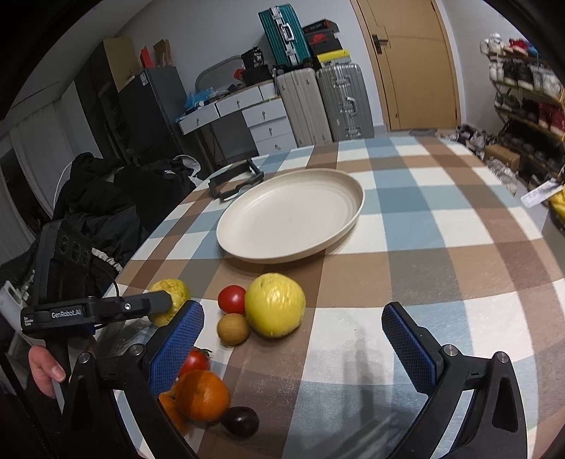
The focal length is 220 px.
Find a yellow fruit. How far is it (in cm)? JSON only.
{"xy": [275, 302], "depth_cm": 15.5}
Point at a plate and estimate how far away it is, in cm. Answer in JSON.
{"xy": [293, 215], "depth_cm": 29.7}
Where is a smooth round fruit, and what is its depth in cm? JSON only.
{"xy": [203, 395], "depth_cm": 10.9}
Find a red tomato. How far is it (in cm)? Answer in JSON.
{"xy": [232, 297], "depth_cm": 18.5}
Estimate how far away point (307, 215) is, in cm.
28.9
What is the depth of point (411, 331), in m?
0.081
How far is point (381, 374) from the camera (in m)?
0.122
